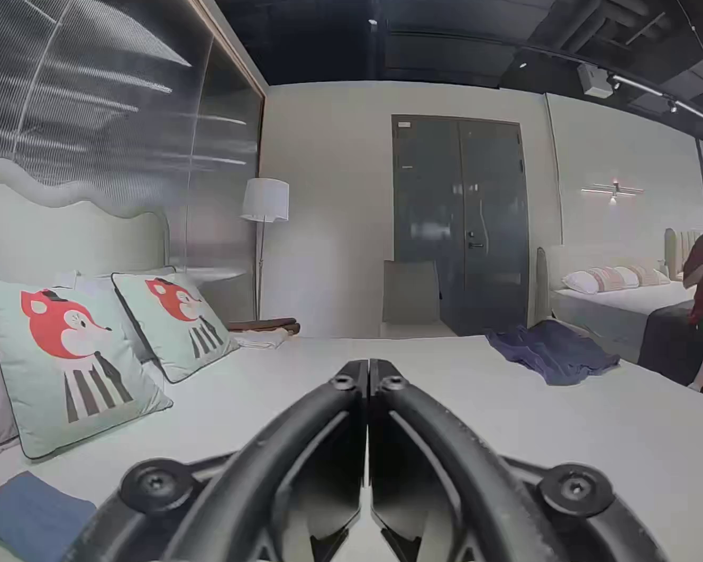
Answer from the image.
the surface at [629, 205] depth value - 2.6 meters
the surface at [355, 319] depth value - 2.9 meters
the surface at [279, 64] depth value - 2.8 meters
